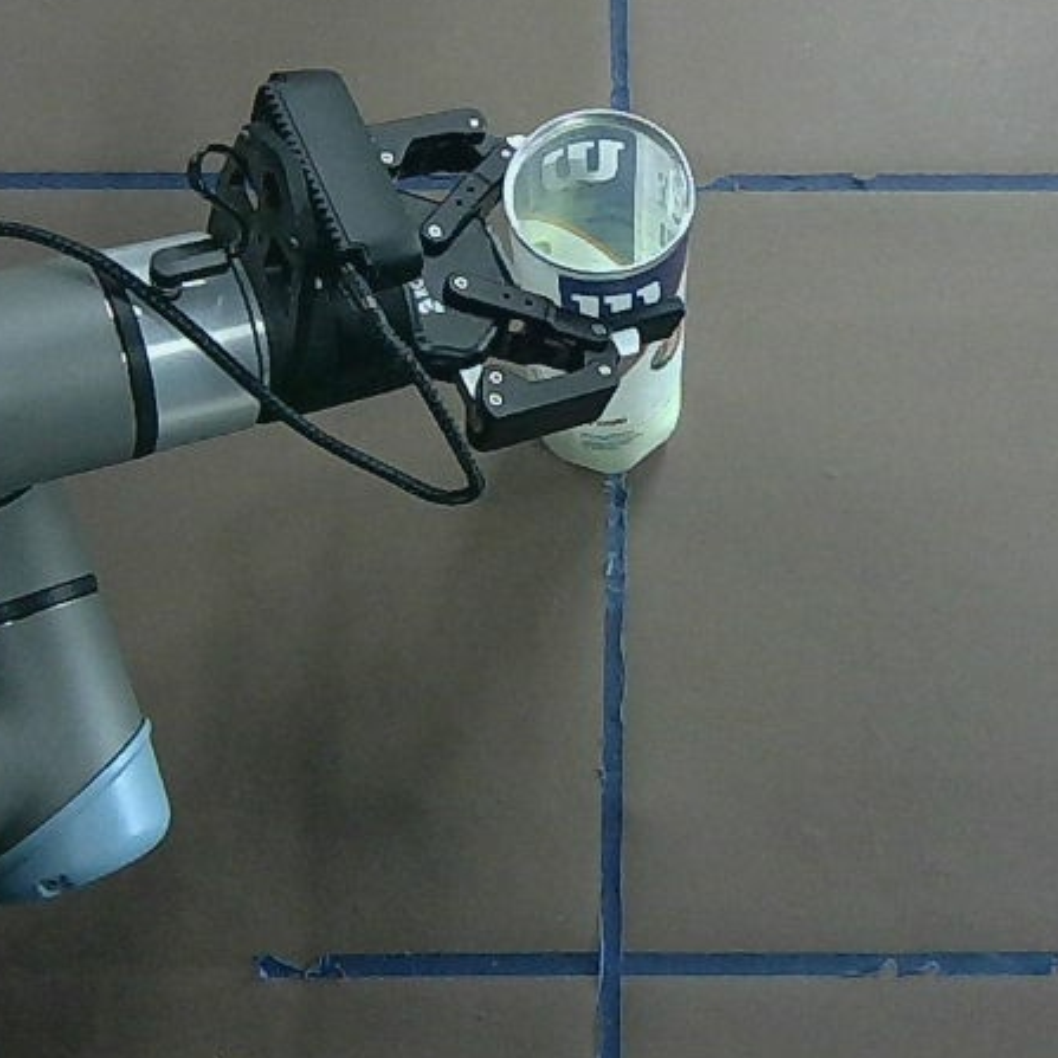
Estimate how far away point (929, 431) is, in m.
0.851
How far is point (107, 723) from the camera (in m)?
0.635
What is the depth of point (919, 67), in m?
0.927
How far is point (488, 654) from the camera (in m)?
0.807
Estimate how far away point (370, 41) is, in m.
0.928
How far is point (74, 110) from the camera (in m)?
0.907
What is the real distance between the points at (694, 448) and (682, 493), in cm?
2.8
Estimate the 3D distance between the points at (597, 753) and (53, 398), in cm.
34.2
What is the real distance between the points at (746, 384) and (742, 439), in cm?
2.9
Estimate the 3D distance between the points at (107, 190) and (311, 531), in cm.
22.7
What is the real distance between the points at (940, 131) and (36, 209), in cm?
49.1
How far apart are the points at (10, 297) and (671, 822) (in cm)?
39.6
